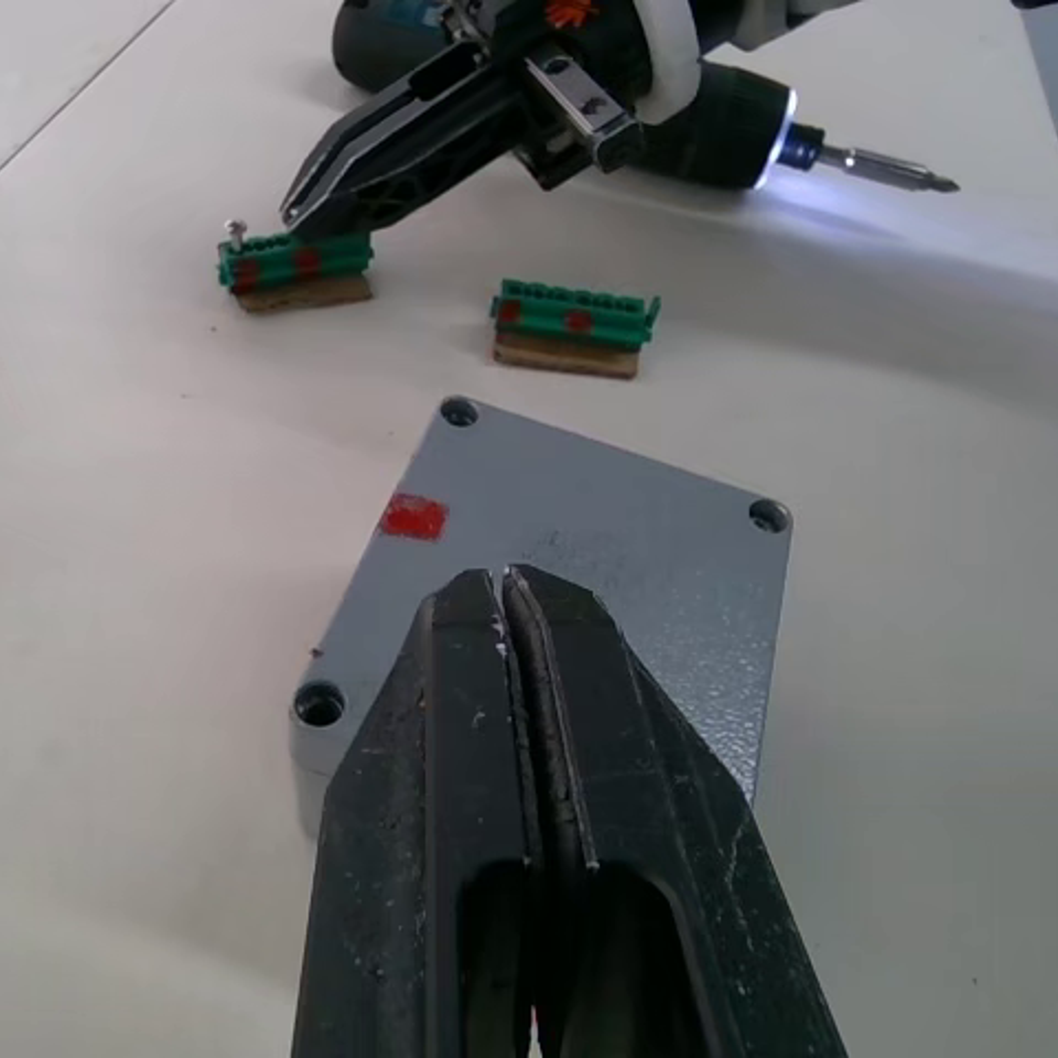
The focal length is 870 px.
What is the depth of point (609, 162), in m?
0.219
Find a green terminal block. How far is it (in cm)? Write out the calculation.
Position in the image: (534, 309)
Endpoints: (492, 306), (654, 326)
Size in pixels = √((654 − 492)² + (326 − 306)²) = 163 px
Actual size ≈ 4.7 cm
Distance from the camera = focal length × actual size ÷ size in pixels = 870 × 4.7 ÷ 163 = 25.1 cm
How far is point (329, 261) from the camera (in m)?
0.250
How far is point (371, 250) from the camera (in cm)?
25.3
